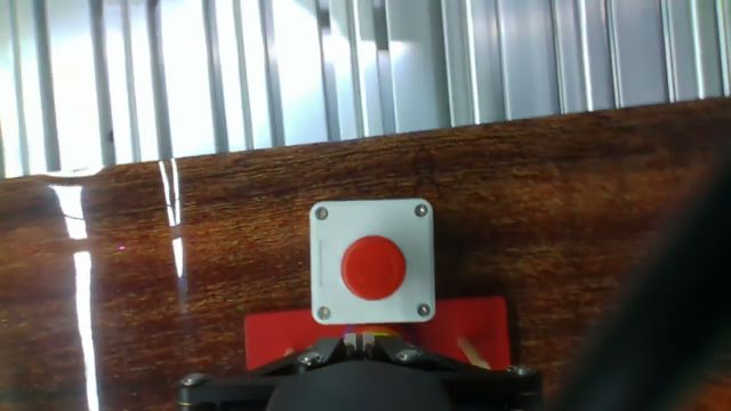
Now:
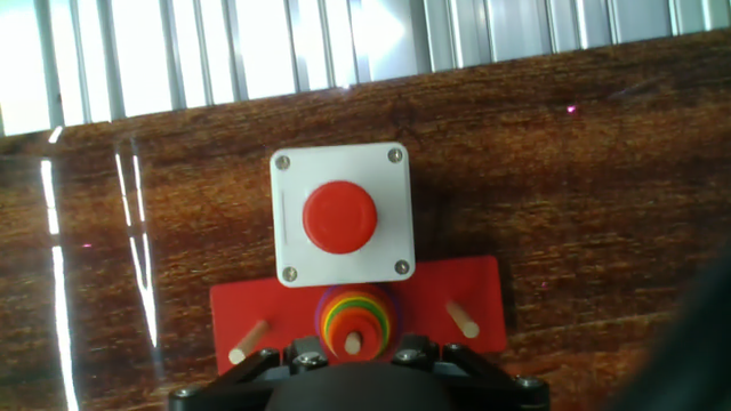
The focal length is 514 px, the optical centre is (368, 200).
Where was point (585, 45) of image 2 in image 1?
[590, 107]
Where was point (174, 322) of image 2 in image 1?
[209, 346]
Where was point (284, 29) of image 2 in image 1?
[319, 83]
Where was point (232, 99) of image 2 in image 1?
[269, 143]
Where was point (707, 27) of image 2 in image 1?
[700, 96]
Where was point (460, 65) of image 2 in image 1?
[477, 120]
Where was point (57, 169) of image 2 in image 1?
[106, 203]
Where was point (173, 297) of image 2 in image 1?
[209, 323]
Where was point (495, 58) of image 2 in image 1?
[508, 114]
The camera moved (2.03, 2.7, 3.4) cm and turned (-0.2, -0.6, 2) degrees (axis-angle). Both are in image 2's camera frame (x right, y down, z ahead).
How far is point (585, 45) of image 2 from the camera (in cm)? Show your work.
Same point in image 1: (590, 107)
Lens distortion: small
Without the rotation = (590, 107) rotated by (0.2, 0.6, -2) degrees = (593, 97)
Parallax in y = 97 − 45 = 52 px
Pixels from centre = 97 − 200 = -103 px
Depth = (focal length × move down − pixels from centre × move ahead) ÷ parallax = (514 × 2.7 − (-103) × 3.4) ÷ 52 = (1387.8 − (-350.2)) ÷ 52 = 1738 ÷ 52 = 33.4 cm
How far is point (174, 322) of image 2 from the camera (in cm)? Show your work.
Same point in image 1: (209, 346)
Lens distortion: small
Without the rotation = (209, 346) rotated by (0.2, 0.6, -2) degrees = (220, 349)
Parallax in x = 220 − 174 = 46 px
Pixels from centre = 220 − 368 = -148 px
Depth = (focal length × move right − pixels from centre × move ahead) ÷ parallax = (514 × 2.03 − (-148) × 3.4) ÷ 46 = (1043.42 − (-503.2)) ÷ 46 = 1546.62 ÷ 46 = 33.6 cm
